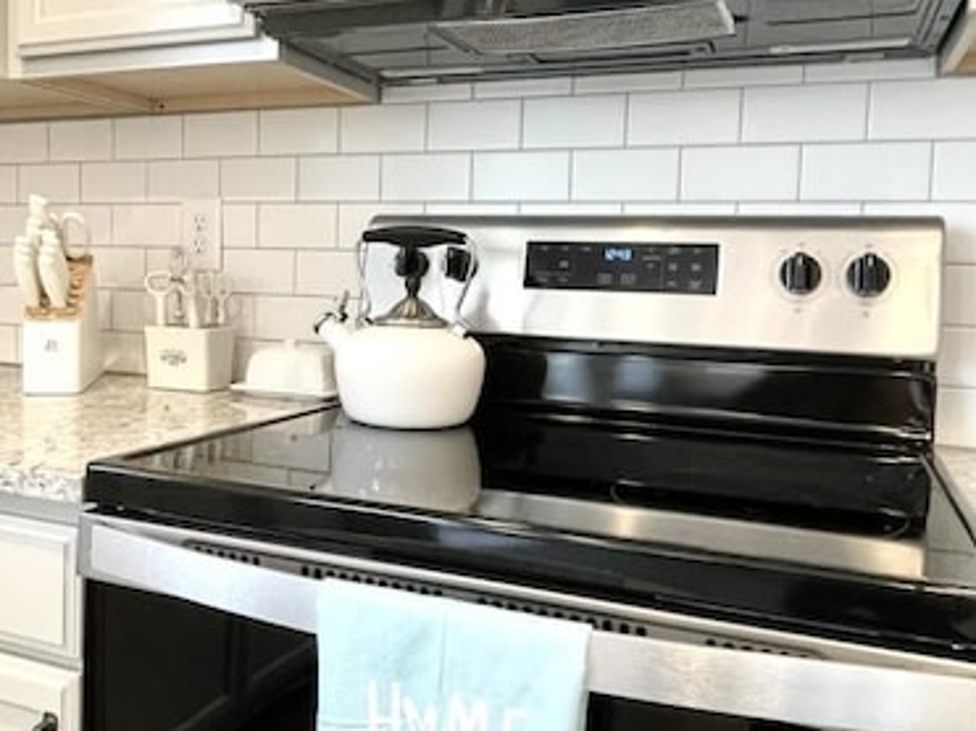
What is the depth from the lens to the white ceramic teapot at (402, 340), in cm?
130.1
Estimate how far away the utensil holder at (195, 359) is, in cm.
159.7
